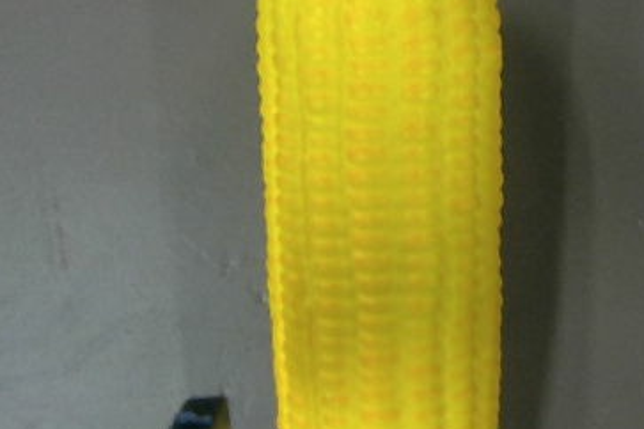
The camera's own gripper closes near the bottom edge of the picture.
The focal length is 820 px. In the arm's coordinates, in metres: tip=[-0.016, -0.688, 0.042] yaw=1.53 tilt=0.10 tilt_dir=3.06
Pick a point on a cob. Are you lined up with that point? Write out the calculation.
Cob: at (378, 222)
Spot straight below the gripper: (476, 412)
Offset right in the picture ≈ -0.018 m
Offset up in the picture ≈ 0.039 m
Picture right, in the arm's axes = (cos(yaw), sin(yaw)) = (cos(1.53), sin(1.53)) = (0.041, 0.999)
Picture up, in the arm's axes = (-sin(yaw), cos(yaw)) = (-0.999, 0.041)
Move = offset right · picture right + offset up · picture up = -0.018 · (0.041, 0.999) + 0.039 · (-0.999, 0.041) = (-0.040, -0.016) m
New position = tip + move = (-0.016, -0.688) + (-0.040, -0.016) = (-0.056, -0.704) m
Distance to move = √((-0.040)² + (-0.016)²) = 0.043 m
Lined up (within 0.02 m)? 0.043 ≥ 0.02, so no
